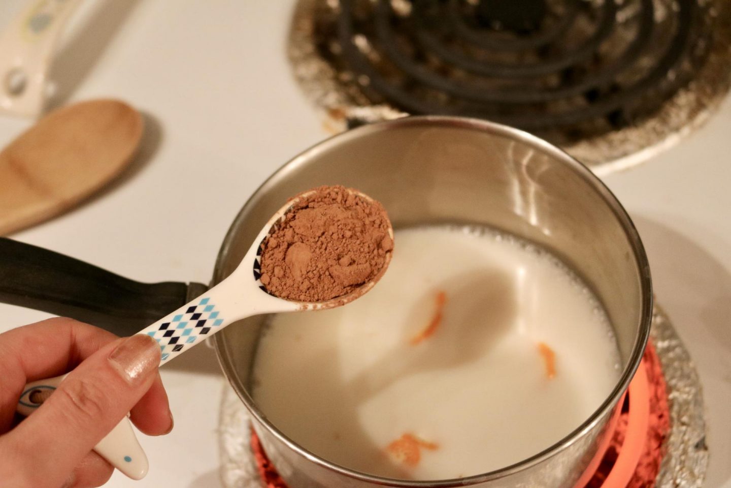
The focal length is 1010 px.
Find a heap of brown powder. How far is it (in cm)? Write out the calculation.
Pixel: (327, 246)
Edges: (262, 283), (385, 213)
Size in the image = √((385 − 262)² + (283 − 213)²) = 142 px
Real size ≈ 4.3 cm
Depth = focal length × real size ÷ size in the image = 1010 × 4.3 ÷ 142 = 30.6 cm
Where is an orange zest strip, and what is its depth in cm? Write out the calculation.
Pixel: (433, 319)
Edges: (415, 344), (446, 293)
Size in the image = √((446 − 415)² + (344 − 293)²) = 60 px
Real size ≈ 2.2 cm
Depth = focal length × real size ÷ size in the image = 1010 × 2.2 ÷ 60 = 37.0 cm
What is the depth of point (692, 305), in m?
0.346
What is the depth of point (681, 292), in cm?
34.9
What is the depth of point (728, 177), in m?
0.374
